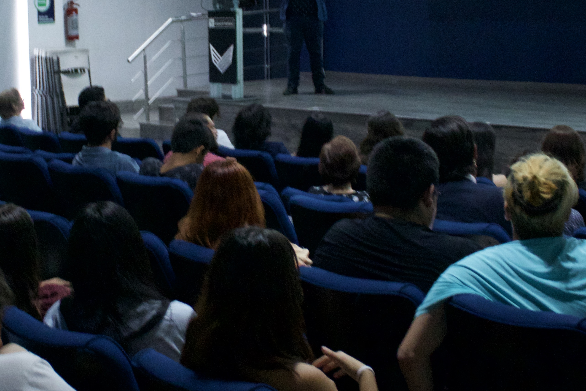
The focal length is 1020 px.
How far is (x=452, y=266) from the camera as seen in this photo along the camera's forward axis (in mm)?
2573

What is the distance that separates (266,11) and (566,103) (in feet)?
10.6

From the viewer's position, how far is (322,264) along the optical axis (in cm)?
298

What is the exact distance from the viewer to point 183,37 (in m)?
11.9

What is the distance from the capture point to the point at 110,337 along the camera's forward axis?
7.53ft

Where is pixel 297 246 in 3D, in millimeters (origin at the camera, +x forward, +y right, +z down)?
(3721, 13, 184)

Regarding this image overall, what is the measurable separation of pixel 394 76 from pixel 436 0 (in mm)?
1054

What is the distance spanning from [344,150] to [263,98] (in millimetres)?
5808

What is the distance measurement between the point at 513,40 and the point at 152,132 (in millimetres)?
3780

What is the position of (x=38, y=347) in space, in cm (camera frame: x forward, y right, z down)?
(211, -53, 31)

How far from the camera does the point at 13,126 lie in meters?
6.54

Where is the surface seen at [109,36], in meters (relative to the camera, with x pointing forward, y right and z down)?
(12.49, -2.29, -1.98)

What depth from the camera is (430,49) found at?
1116 centimetres

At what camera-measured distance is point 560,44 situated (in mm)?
10048

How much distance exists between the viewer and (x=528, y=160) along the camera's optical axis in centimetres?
266

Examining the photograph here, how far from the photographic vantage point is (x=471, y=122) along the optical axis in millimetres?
5401

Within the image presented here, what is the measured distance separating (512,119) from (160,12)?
6298 millimetres
